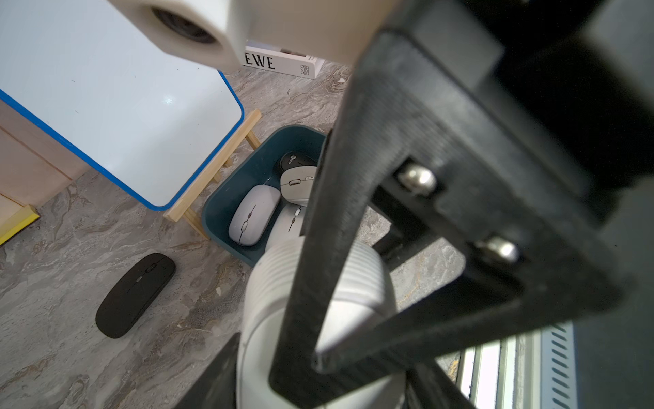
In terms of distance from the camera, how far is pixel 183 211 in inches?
12.11

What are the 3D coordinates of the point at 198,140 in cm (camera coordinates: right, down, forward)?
(-17.3, -8.9, 32.1)

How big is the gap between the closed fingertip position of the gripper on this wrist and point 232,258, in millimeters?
297

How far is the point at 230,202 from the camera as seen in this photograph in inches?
14.58

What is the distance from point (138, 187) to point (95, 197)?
238 millimetres

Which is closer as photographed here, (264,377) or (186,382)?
(264,377)

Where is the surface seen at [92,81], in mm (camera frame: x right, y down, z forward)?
(-227, -117, 226)

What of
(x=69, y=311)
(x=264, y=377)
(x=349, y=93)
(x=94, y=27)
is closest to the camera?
(x=349, y=93)

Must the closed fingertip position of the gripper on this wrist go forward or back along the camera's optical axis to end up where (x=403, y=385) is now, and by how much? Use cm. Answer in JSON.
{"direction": "back", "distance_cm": 1.7}

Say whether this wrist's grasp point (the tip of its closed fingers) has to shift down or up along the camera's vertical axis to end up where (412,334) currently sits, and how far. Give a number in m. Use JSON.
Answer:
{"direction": "up", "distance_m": 0.023}

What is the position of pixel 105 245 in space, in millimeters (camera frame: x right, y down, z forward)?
(-349, 56, 368)

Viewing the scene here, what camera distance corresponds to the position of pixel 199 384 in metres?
0.063

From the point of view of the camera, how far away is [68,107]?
21.5cm

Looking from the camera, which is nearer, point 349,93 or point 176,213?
point 349,93

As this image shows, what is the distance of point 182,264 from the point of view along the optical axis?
0.352m

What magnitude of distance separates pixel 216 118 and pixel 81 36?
0.479ft

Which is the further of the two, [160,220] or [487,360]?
[160,220]

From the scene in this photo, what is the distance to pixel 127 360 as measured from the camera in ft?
0.958

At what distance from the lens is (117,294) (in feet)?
1.028

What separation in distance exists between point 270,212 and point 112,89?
22.5 cm

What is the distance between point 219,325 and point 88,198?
1.113ft

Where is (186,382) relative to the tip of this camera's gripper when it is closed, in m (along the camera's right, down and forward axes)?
(-0.166, 0.150, 0.185)

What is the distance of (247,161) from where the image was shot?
0.369 metres

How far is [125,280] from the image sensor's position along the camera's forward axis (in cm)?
32.2

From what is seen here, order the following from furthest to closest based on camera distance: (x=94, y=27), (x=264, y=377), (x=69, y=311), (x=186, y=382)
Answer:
(x=69, y=311) → (x=186, y=382) → (x=94, y=27) → (x=264, y=377)

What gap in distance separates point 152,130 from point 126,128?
1.01 inches

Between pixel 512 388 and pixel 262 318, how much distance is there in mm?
364
